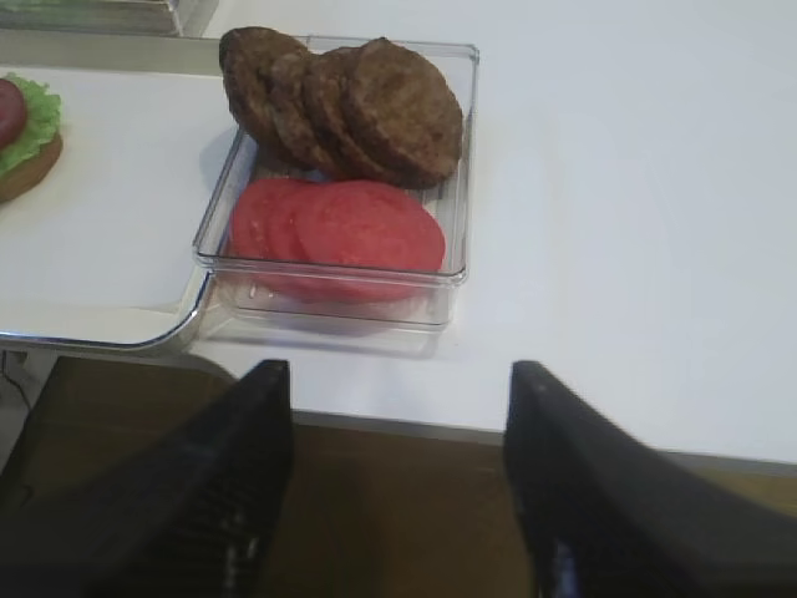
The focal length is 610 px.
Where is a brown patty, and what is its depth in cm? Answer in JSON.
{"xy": [402, 112], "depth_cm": 35.4}
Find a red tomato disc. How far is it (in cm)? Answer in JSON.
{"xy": [13, 100], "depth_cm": 38.5}
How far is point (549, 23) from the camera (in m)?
0.49
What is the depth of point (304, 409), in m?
0.29
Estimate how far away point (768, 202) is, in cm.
36.6
